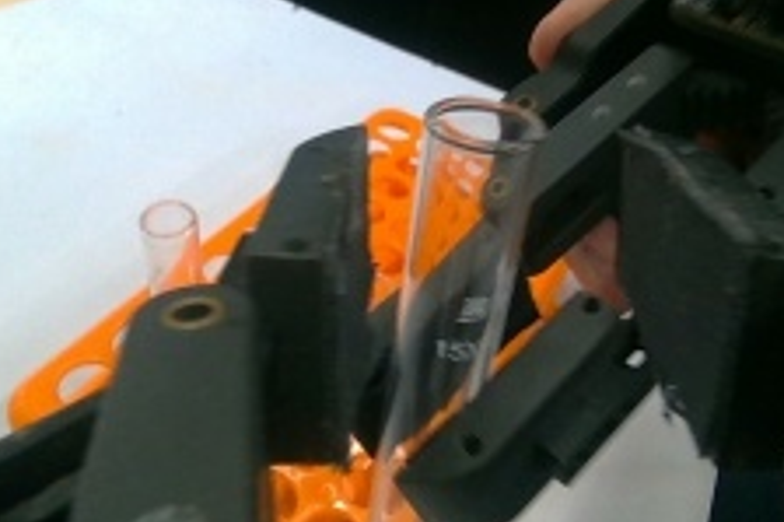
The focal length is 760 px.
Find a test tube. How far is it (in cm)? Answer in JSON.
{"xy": [453, 310], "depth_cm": 10.4}
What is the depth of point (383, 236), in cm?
31.9
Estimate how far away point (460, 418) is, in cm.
10.7
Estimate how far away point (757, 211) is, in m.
0.078
